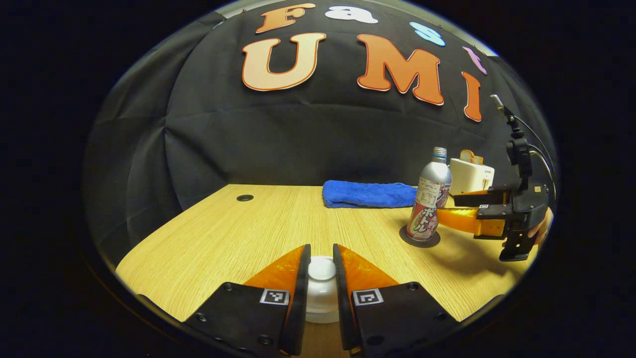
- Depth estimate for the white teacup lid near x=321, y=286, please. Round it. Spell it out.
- four inches
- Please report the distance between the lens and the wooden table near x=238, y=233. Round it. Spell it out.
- eleven inches
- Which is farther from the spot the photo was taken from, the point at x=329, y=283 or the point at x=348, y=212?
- the point at x=348, y=212
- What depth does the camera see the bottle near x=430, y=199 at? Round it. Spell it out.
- nine inches
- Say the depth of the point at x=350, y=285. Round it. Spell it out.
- three inches
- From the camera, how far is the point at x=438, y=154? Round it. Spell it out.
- eight inches
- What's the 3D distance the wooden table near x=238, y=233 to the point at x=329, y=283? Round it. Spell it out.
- ten inches
